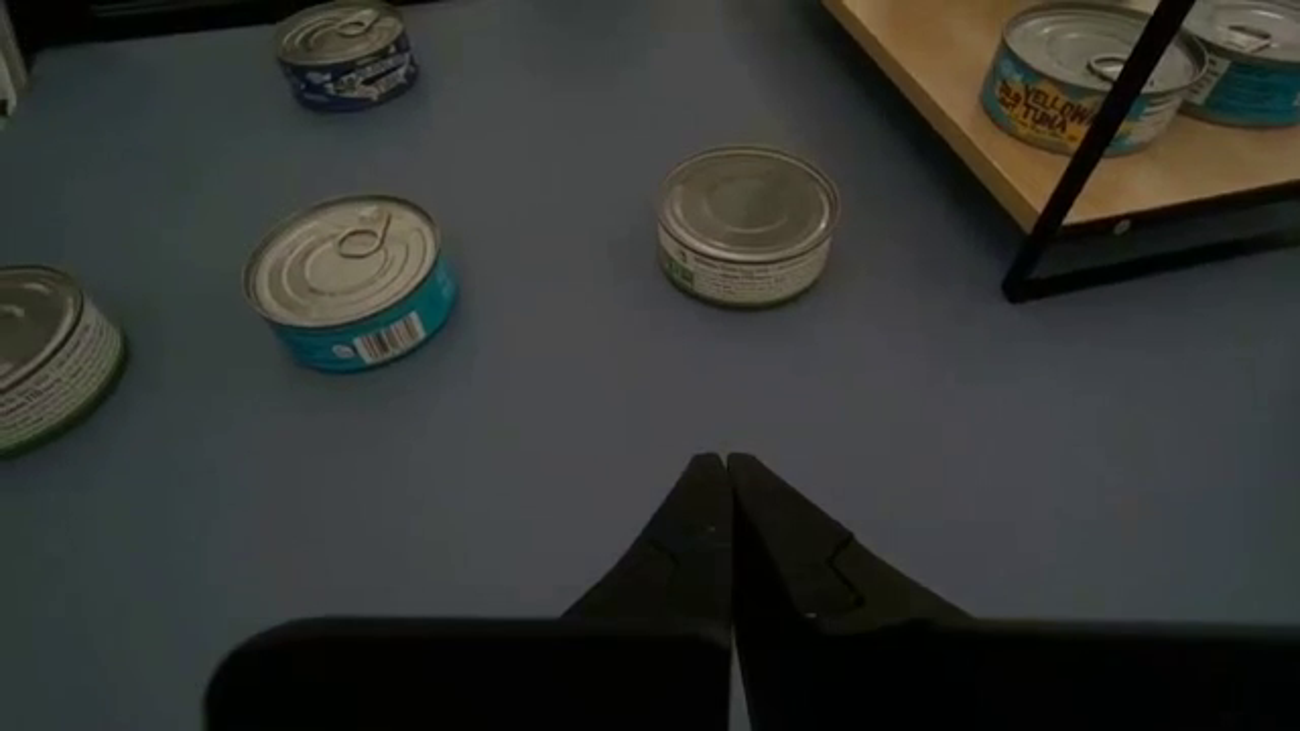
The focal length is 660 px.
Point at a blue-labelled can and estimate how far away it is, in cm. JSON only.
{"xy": [350, 285], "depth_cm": 28.6}
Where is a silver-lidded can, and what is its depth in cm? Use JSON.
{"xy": [746, 195], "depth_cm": 31.2}
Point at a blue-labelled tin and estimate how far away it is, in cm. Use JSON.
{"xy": [1244, 94], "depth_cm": 30.3}
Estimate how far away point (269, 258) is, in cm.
29.6
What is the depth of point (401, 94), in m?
0.44
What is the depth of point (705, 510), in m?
0.08
